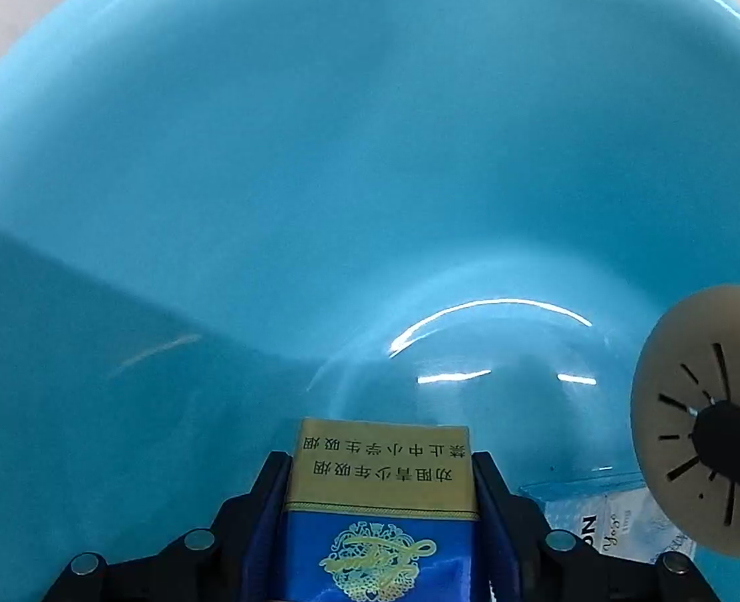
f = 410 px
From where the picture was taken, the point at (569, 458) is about 13 centimetres away.
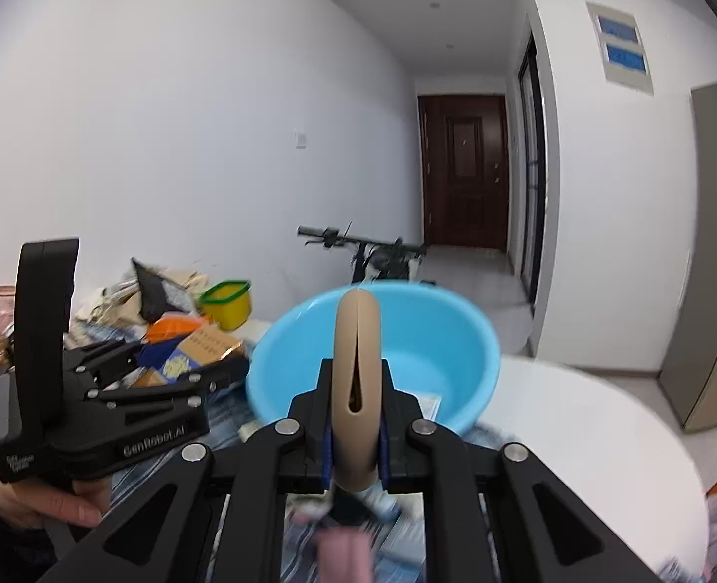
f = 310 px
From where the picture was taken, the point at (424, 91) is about 344 centimetres away.
